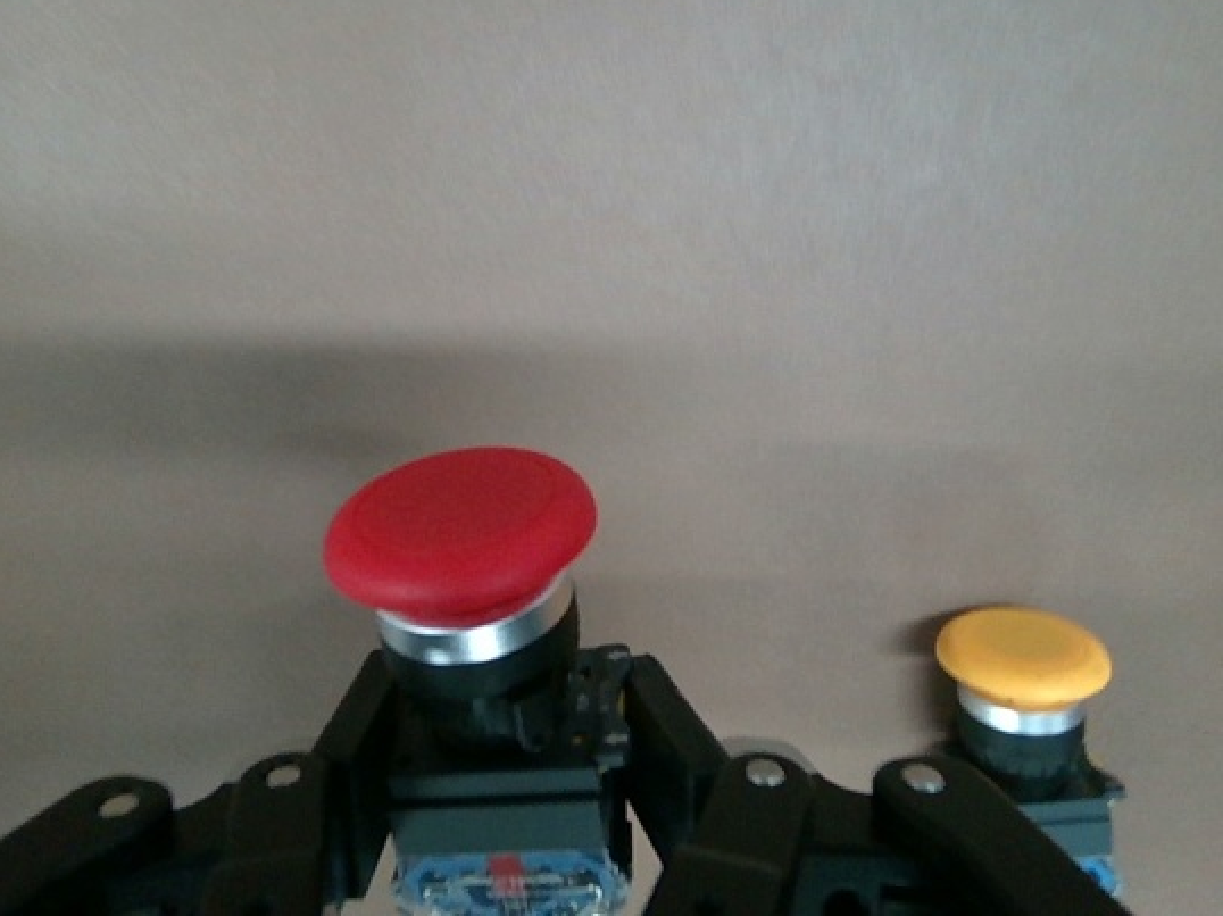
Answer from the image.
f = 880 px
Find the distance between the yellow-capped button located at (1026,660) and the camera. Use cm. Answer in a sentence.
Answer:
Seen from the camera, the yellow-capped button located at (1026,660) lies at a depth of 20.3 cm.
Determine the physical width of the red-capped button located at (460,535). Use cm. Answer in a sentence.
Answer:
To fit around the red-capped button located at (460,535), the fingers should spread 3.6 cm.
